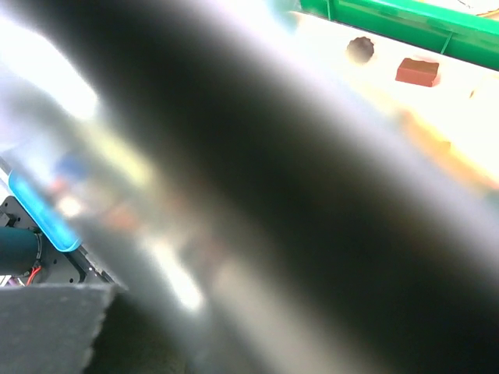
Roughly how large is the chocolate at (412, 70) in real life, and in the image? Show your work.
Actual span ≈ 3.5 cm
Opposite edges: (398, 68), (436, 75)
Apparent span = √((436 - 398)² + (75 - 68)²) = 39 px
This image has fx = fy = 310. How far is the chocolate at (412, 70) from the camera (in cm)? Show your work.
Depth = focal length · actual span / apparent span = 310 · 3.5 / 39 = 27.8 cm
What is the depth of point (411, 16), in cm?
27.2
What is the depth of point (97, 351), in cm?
3.6
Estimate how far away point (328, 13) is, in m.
0.340
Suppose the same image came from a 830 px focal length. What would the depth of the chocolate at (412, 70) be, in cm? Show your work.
Depth = focal length · actual span / apparent span = 830 · 3.5 / 39 = 74.5 cm
